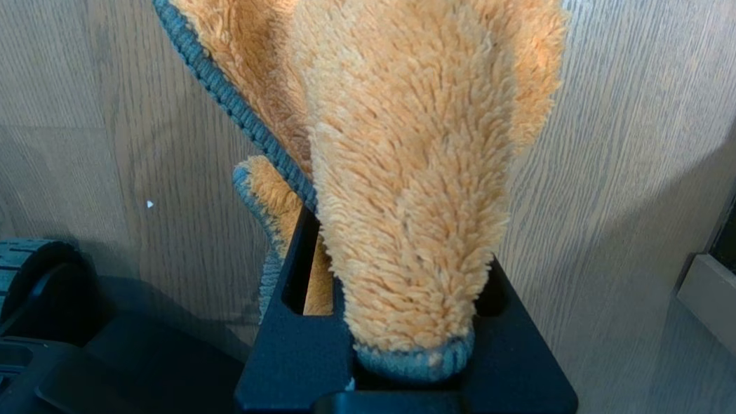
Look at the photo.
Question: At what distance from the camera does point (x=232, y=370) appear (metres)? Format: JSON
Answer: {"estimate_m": 0.499}

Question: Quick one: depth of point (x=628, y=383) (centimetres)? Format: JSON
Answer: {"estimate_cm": 61.4}

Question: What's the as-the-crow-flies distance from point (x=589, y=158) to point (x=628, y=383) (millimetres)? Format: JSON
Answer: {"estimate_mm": 343}

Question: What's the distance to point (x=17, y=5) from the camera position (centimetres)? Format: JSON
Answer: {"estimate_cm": 37.1}

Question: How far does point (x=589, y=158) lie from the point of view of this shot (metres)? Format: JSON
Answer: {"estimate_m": 0.459}

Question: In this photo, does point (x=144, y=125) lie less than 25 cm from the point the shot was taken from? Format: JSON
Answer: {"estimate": false}

